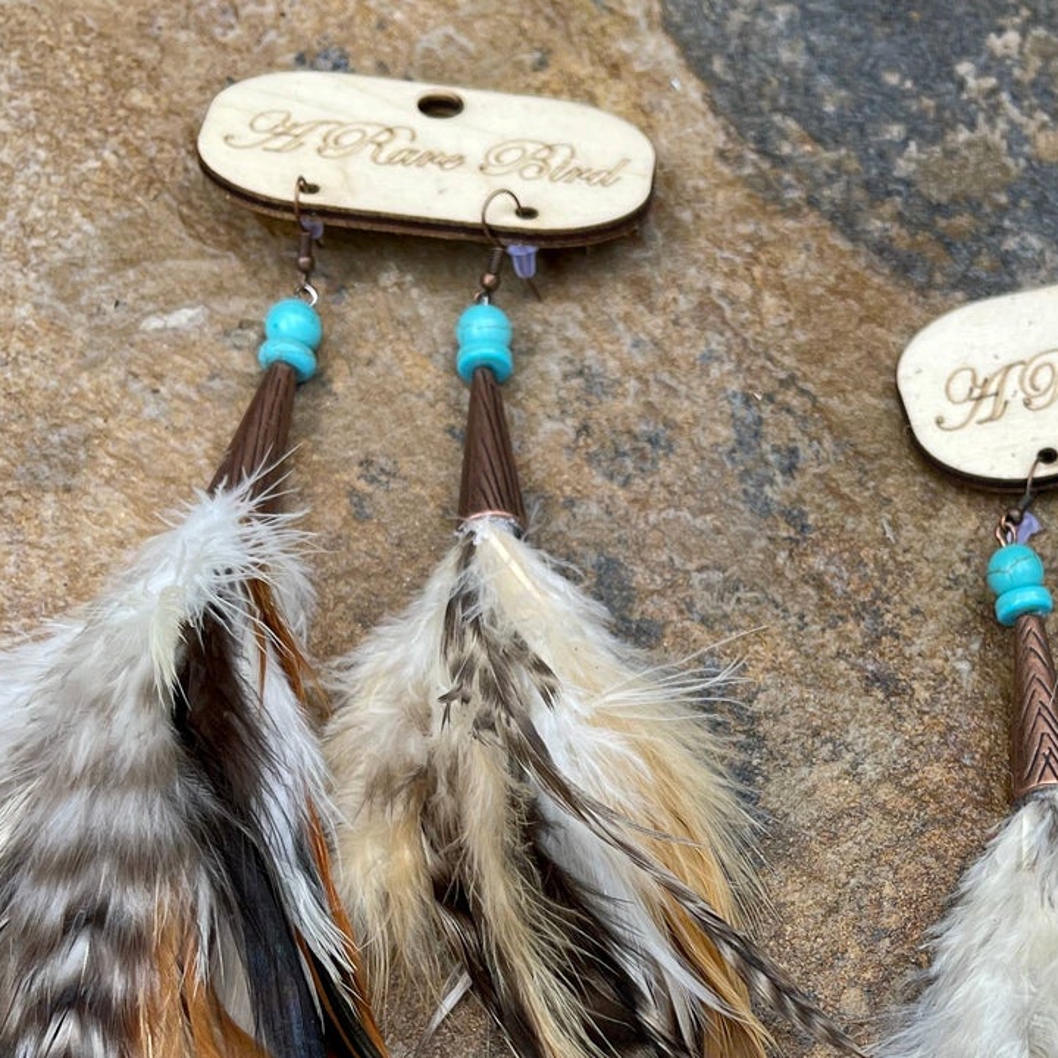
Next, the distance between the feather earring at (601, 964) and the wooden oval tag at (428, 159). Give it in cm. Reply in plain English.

Roughly 10.8 cm in a straight line.

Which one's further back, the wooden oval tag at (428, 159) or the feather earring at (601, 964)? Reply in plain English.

That's the wooden oval tag.

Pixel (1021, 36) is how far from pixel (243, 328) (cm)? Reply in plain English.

Looks like 10.7 cm.

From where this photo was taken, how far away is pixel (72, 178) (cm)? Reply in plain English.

Its depth is about 28.6 cm.

